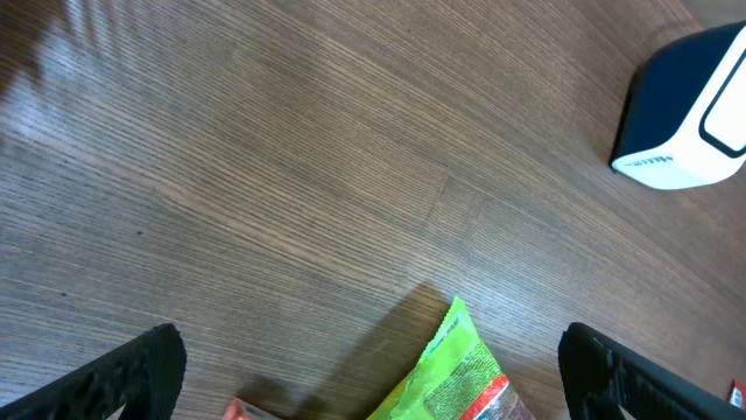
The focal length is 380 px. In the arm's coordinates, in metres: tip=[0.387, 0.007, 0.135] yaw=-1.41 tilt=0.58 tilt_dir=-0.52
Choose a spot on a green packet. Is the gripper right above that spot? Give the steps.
Green packet: pixel (457, 386)
Where the gripper would land: (279, 260)
Gap right in the picture: about 0.114 m
Gap up in the picture: about -0.087 m
Picture right, in the arm's axes = (cos(yaw), sin(yaw)) = (cos(-1.41), sin(-1.41)) = (0.160, -0.987)
Picture up, in the arm's axes = (-sin(yaw), cos(yaw)) = (0.987, 0.160)
Move = gap right * picture right + gap up * picture up = 0.114 * (0.160, -0.987) + (-0.087) * (0.987, 0.160) = (-0.068, -0.126) m
New position = tip + move = (0.387, 0.007) + (-0.068, -0.126) = (0.319, -0.119) m
Distance to move = sqrt((-0.068)^2 + (-0.126)^2) = 0.143 m
Lined up (within 0.02 m)? 0.143 >= 0.02, so no
